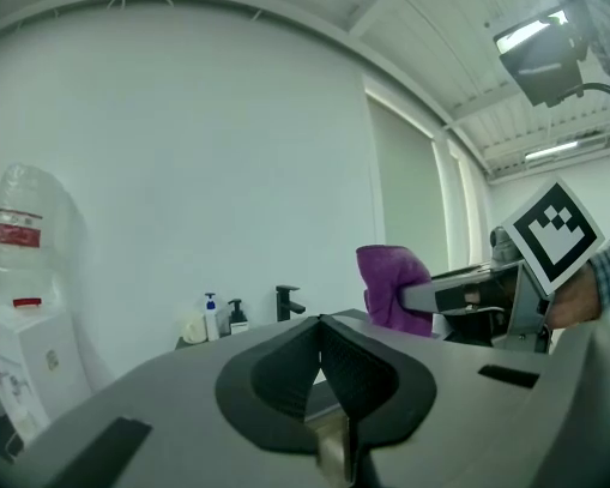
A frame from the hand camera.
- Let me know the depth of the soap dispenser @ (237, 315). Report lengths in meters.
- 0.693 m
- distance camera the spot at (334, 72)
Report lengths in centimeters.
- 100.3 cm
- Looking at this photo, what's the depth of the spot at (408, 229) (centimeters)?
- 149.7 cm
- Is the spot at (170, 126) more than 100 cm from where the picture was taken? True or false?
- false
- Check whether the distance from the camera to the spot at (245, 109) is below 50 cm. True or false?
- false
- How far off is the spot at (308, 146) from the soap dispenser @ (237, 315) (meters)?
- 0.880 m
